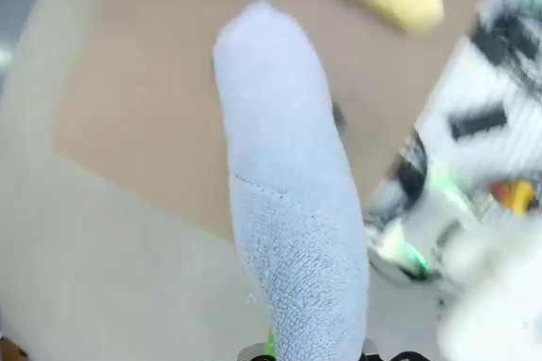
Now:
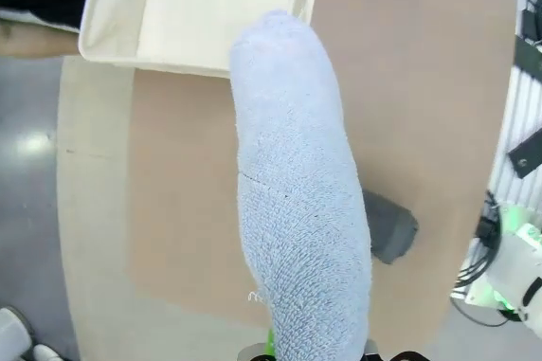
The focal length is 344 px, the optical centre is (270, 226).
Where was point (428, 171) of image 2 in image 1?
[366, 79]
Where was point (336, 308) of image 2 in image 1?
moved
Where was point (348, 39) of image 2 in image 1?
out of view
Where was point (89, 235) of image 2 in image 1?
[18, 137]
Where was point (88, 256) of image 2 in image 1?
[11, 159]
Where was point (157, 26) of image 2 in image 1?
out of view
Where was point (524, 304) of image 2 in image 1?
[441, 243]
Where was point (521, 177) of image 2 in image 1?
[456, 139]
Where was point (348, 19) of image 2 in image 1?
out of view
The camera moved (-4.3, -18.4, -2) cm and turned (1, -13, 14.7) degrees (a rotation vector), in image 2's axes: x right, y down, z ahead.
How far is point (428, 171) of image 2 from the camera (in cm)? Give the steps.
Same point in image 1: (366, 79)
Lens distortion: too large to triangulate
Estimated depth ≈ 47.5 cm
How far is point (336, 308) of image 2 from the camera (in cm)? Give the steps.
Same point in image 1: it moved, so can't triangulate
Estimated depth ≈ 10.4 cm
